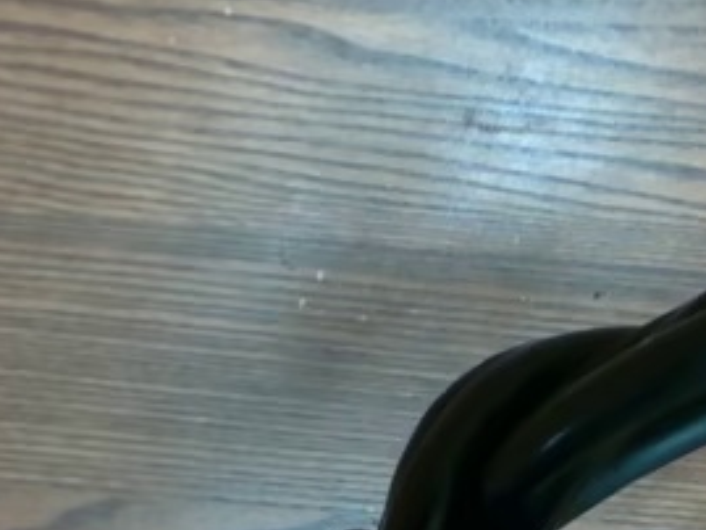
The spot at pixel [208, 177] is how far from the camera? 0.280m
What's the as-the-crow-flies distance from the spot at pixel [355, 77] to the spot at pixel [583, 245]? 0.092m
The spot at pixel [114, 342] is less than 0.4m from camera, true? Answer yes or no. Yes
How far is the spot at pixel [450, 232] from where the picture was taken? 0.277m
